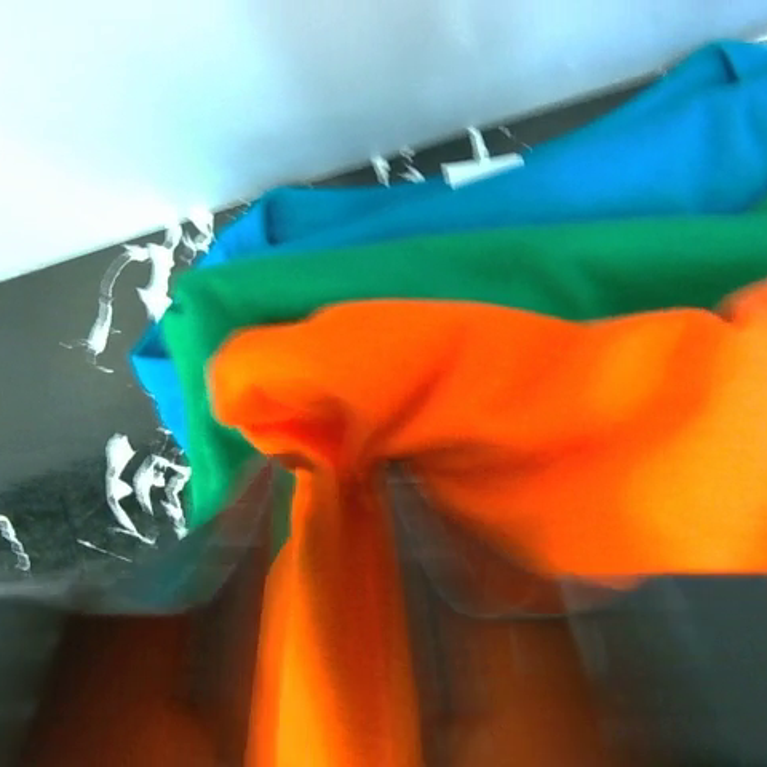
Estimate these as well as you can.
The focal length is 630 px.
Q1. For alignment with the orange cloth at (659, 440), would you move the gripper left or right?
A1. right

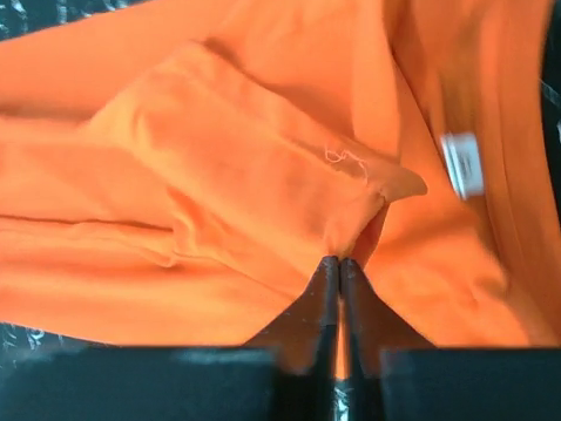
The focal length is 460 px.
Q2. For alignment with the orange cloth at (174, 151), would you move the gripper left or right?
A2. left

